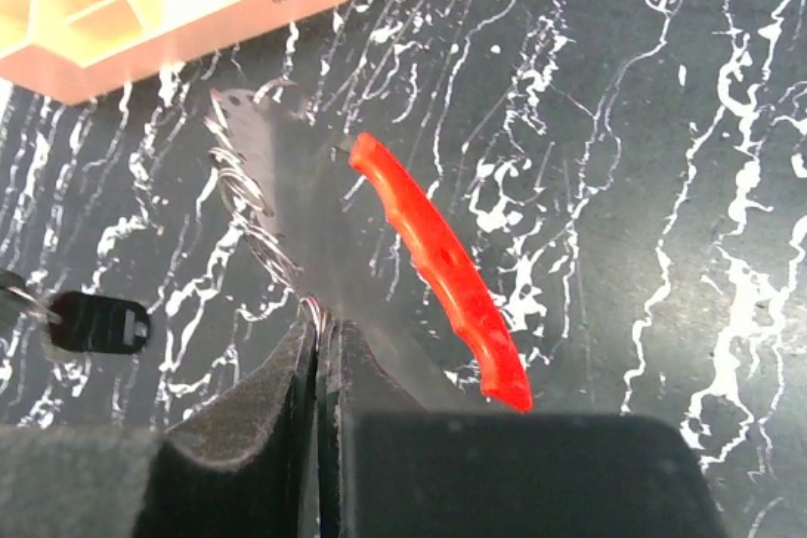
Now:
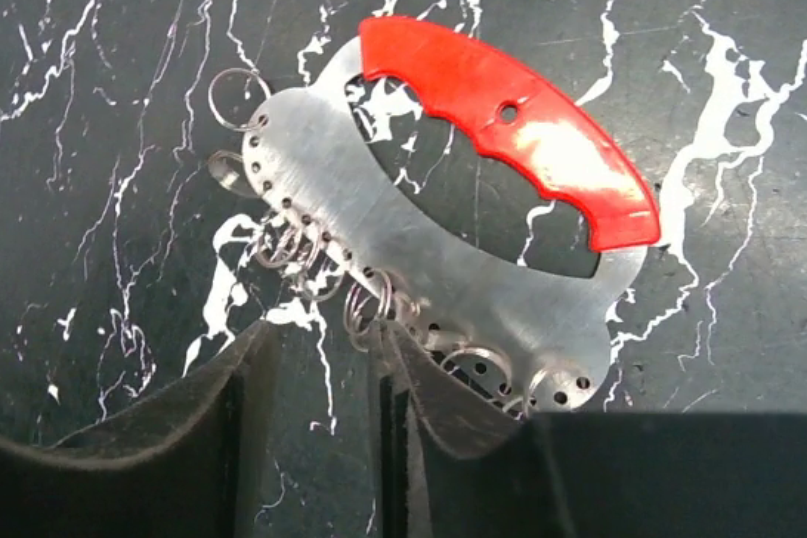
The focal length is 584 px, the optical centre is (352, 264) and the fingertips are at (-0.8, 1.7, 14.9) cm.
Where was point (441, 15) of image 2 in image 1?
[552, 251]
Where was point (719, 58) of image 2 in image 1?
[737, 273]
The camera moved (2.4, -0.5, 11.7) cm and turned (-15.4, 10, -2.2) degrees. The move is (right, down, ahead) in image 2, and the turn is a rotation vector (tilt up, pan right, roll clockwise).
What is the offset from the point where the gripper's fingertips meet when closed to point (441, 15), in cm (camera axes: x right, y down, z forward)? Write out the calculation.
In image 1: (552, 251)
Lens distortion: small
Without the rotation = (552, 251) rotated by (15.4, -10, 2.2) degrees = (452, 99)
Parallax in y = 99 - 15 = 84 px
Pixels from centre = 99 - 264 = -165 px
Depth = (focal length × move down - pixels from centre × move ahead) / parallax = (584 × (-0.5) - (-165) × 11.7) / 84 = (-292 - (-1930.5)) / 84 = 1638.5 / 84 = 19.5 cm
Right of the camera = (x - centre x) × depth / focal length = (441 - 352) × 19.5 / 584 = 3.0 cm
Down from the camera = (y - centre y) × depth / focal length = (15 - 264) × 19.5 / 584 = -8.3 cm
From the fingertips = (right, down, depth) - fingertips = (3.0, -8.3, 19.5) - (-0.8, 1.7, 14.9) = (3.8, -10.0, 4.6) cm
Would the fingertips close on that exact spot? no
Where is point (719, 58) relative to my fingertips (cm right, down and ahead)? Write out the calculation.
In image 1: (737, 273)
Lens distortion: small
Without the rotation = (737, 273) rotated by (15.4, -10, 2.2) degrees = (615, 131)
Parallax in x = 615 - 719 = -104 px
Pixels from centre = 615 - 352 = 263 px
Depth = (focal length × move right - pixels from centre × move ahead) / parallax = (584 × 2.4 - 263 × 11.7) / (-104) = (1401.6 - 3077.1) / (-104) = -1675.5 / (-104) = 16.1 cm
Right of the camera = (x - centre x) × depth / focal length = (719 - 352) × 16.1 / 584 = 10.1 cm
Down from the camera = (y - centre y) × depth / focal length = (58 - 264) × 16.1 / 584 = -5.7 cm
From the fingertips = (right, down, depth) - fingertips = (10.1, -5.7, 16.1) - (-0.8, 1.7, 14.9) = (10.9, -7.4, 1.2) cm
Would the fingertips close on that exact spot? no
